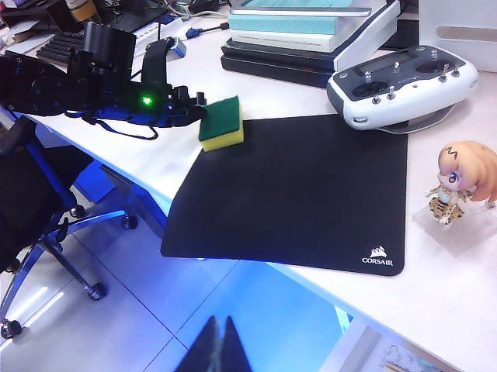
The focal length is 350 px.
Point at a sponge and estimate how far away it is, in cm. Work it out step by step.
Pixel: (222, 124)
Edge pixels: (200, 129), (242, 118)
Span in the image = √((242 − 200)² + (129 − 118)²) = 43 px
True span ≈ 7.3 cm
Depth = focal length × true span / span in the image = 350 × 7.3 / 43 = 59.4 cm
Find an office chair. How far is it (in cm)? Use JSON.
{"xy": [31, 201], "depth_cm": 125.9}
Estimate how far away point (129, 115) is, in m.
0.477
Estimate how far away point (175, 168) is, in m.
0.582
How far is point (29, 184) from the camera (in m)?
1.278
